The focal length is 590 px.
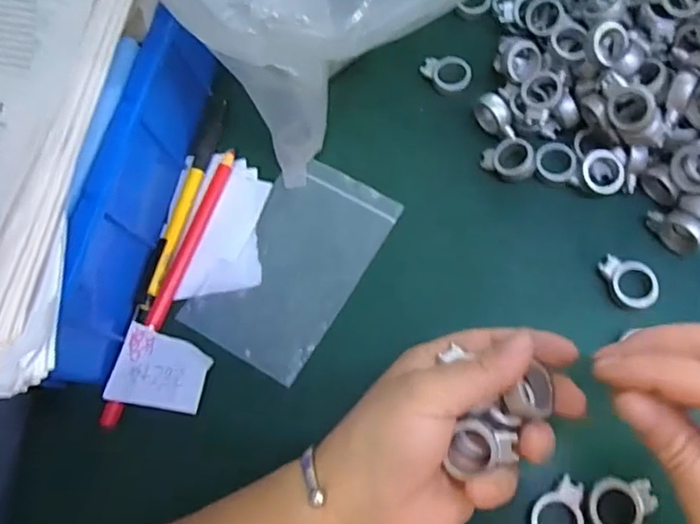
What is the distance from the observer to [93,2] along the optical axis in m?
0.29

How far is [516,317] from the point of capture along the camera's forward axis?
337 mm

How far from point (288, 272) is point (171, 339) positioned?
73 mm

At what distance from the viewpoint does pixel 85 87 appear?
28.1cm

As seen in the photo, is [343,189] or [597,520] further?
[343,189]

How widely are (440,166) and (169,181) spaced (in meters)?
0.17

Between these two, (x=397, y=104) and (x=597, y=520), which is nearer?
(x=597, y=520)

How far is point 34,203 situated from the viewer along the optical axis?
0.903ft

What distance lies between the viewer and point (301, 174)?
1.232 feet

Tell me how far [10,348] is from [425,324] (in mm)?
196

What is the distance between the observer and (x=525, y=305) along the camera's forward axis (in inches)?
13.29

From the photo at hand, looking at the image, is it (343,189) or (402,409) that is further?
(343,189)

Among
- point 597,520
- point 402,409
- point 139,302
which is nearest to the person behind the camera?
point 402,409

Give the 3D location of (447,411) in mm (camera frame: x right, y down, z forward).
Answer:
(43, 62, 256)

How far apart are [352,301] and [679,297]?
18.7cm

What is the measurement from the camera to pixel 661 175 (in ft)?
1.06

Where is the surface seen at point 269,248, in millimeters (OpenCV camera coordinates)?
(-46, -10, 370)

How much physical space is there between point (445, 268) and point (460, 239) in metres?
0.02

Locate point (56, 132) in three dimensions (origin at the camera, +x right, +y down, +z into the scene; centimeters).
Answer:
(-12.8, -5.9, 27.8)

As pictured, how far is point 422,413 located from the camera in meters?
0.25

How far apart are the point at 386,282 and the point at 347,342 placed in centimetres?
4.0

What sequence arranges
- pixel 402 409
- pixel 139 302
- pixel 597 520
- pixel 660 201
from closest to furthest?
pixel 402 409 < pixel 597 520 < pixel 660 201 < pixel 139 302

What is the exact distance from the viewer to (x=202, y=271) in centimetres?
37.2
